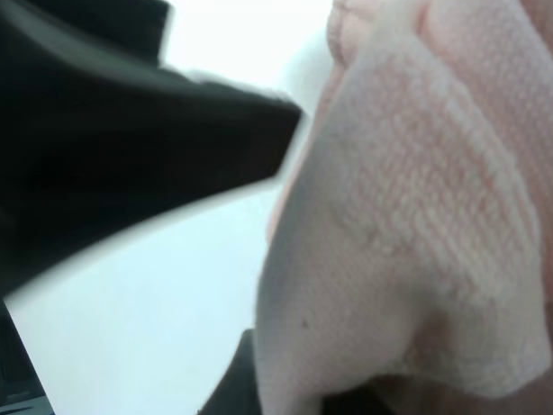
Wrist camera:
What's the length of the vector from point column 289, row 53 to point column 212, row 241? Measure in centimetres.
8.5
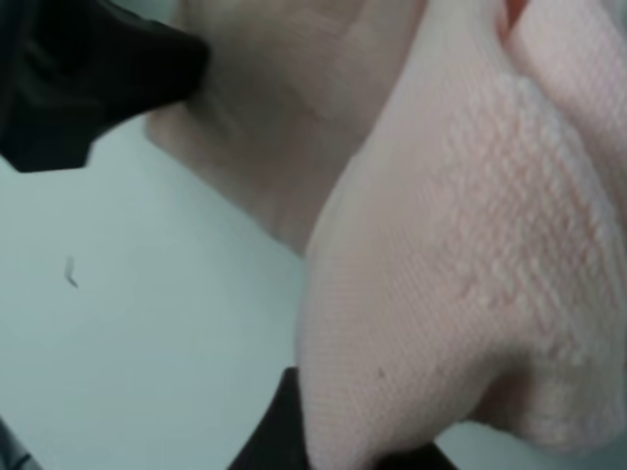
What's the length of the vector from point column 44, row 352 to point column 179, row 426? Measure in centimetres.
8.9
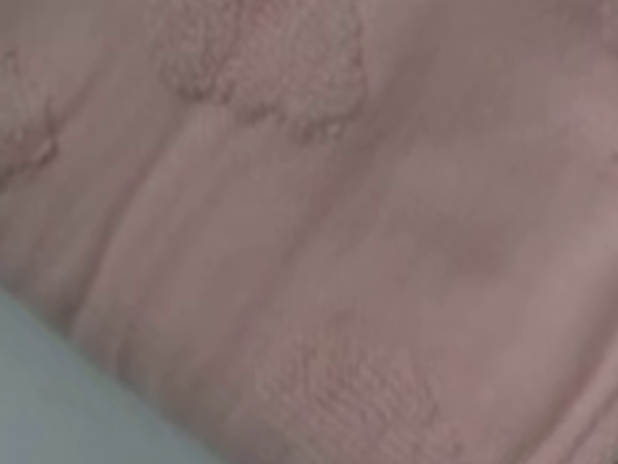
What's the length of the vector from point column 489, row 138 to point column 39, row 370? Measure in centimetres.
9.0
